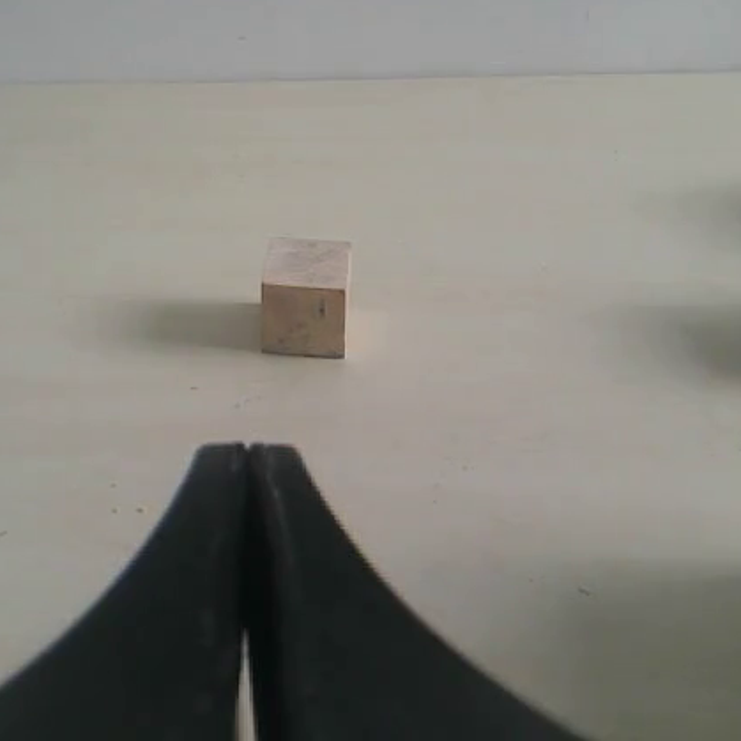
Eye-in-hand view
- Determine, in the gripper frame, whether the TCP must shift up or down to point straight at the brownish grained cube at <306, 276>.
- Down.
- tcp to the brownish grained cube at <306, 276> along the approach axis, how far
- Roughly 25.4 cm.
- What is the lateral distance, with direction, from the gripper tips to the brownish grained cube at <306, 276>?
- 2.5 cm to the right.
